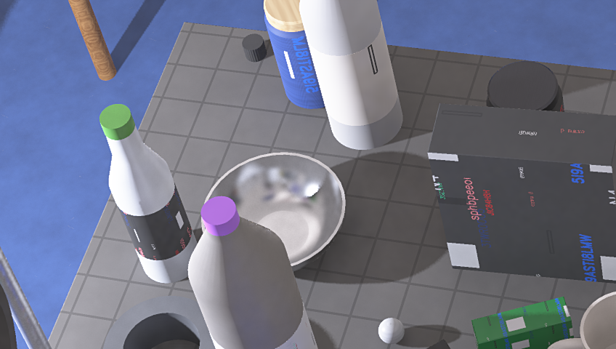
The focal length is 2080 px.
Q1. Need depth of the ball seen at (391, 331) from the camera. Report lengths in feet. Digits only.
A1. 6.5

Q2. What distance is the point at (239, 23) from the camera at in feet? Digits only.
A2. 10.3

Q3. How far is the ball seen at (391, 331) from the bowl seen at (288, 201) in feet? Digits only.
A3. 0.7

Q4. Estimate the real-world distance between the bottle seen at (147, 199) and the cap seen at (254, 47). Report lengths in feet. Digits only.
A4. 1.0

Q5. Does the bottle seen at (147, 199) sit beyond the 3 feet mark from the camera?
A5. Yes.

